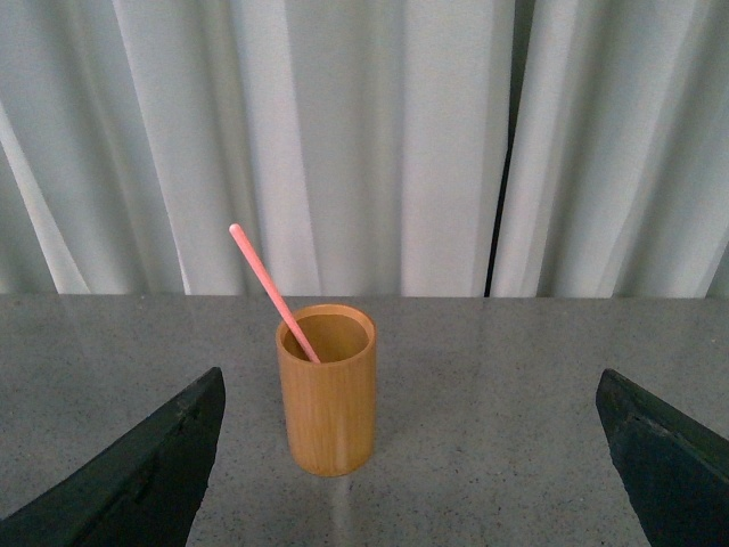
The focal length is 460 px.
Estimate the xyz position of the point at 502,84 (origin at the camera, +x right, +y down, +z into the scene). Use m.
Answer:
(0.153, -0.216, 0.502)

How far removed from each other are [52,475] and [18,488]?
0.025m

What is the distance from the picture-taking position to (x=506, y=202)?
0.585 m

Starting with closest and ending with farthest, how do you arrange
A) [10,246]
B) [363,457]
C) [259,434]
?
[363,457] < [259,434] < [10,246]

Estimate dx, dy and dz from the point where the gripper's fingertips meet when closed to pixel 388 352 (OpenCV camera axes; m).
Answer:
(0.020, 0.065, 0.441)

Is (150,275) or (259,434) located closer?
(259,434)

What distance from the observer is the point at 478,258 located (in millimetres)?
619

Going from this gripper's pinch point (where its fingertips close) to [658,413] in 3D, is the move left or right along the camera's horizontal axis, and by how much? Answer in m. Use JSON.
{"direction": "right", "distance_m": 0.046}

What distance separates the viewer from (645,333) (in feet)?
1.877

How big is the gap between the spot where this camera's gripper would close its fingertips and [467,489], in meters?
0.327

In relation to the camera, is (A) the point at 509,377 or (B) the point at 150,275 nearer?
(A) the point at 509,377

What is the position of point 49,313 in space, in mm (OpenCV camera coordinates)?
(-436, 48, 620)

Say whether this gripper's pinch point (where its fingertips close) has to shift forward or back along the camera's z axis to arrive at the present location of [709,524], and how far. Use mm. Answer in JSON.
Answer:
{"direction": "back", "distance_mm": 30}

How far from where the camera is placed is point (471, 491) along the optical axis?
1.235 feet

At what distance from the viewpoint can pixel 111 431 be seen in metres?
0.440

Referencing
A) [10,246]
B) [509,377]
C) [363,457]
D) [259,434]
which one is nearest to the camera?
[363,457]

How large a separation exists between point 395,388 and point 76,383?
35.3cm

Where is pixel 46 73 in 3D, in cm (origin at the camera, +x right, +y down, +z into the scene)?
(-36.5, -23.5, 51.3)

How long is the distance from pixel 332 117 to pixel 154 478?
502 mm

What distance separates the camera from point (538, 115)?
507 mm

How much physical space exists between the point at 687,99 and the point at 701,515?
61.8cm

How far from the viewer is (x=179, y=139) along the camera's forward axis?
0.542 m

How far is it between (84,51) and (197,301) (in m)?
0.338

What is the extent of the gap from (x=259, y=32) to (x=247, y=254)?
279mm

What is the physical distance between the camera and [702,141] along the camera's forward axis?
1.815 ft

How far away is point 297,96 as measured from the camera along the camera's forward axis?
501 mm

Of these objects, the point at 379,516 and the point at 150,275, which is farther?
the point at 150,275
